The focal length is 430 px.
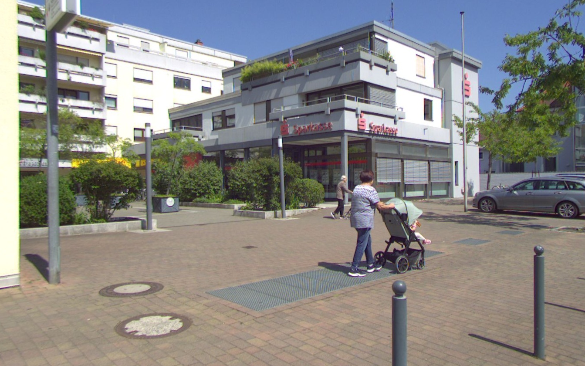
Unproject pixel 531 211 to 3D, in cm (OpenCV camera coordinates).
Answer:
(952, 111, 1744)

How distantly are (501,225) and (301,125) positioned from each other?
465 inches

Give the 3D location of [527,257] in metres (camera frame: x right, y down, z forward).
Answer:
(4.35, 1.32, 8.10)

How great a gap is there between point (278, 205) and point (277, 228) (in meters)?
5.29

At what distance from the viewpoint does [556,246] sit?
9343mm

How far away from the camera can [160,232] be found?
1195cm

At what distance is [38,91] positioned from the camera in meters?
32.2

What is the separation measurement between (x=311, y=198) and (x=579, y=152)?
88.6 feet

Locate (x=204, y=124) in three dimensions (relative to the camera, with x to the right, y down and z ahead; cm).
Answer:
(-673, -427, 3262)

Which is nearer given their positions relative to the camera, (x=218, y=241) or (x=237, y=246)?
(x=237, y=246)

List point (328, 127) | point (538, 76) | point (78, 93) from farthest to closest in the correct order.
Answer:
point (78, 93), point (328, 127), point (538, 76)

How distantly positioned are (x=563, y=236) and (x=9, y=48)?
12050 millimetres

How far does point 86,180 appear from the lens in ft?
40.2

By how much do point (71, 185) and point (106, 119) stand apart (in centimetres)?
2748

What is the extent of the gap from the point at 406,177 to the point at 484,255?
16.5 metres

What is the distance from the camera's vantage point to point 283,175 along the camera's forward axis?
16339 mm

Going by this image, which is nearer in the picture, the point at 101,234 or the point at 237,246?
the point at 237,246

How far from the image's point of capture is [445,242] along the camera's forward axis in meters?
9.72

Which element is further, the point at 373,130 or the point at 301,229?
the point at 373,130

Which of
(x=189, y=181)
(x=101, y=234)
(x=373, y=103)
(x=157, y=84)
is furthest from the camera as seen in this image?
(x=157, y=84)

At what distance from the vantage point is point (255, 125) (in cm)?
2527

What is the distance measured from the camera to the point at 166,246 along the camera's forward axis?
8.92m

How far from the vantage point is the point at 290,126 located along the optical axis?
23.2 m
